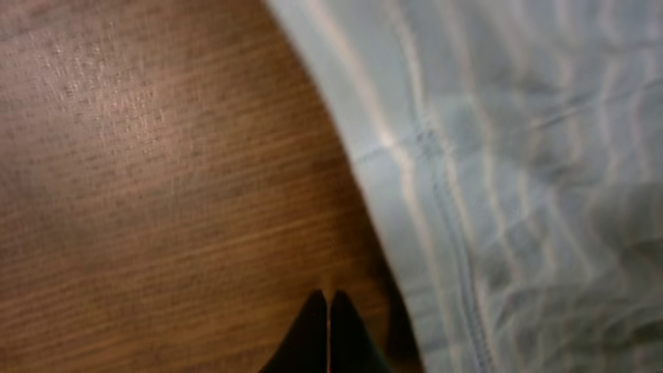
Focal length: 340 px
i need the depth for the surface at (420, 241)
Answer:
Approximately 0.101 m
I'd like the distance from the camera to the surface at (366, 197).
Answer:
Approximately 0.095 m
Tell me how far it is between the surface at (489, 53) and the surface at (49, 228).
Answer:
Approximately 0.127 m
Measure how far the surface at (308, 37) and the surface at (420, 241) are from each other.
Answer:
Approximately 0.064 m
